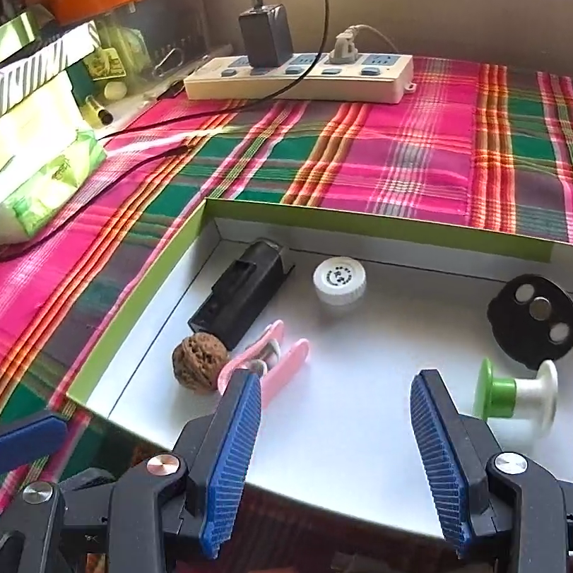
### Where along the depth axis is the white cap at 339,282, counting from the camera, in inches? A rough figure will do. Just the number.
9

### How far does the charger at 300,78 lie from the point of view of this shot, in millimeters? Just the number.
395

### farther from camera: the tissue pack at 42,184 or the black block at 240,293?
tissue pack

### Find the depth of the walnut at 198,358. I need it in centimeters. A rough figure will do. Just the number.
19

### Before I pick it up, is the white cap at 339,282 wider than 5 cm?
no

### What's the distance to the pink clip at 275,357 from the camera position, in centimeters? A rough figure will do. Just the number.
20

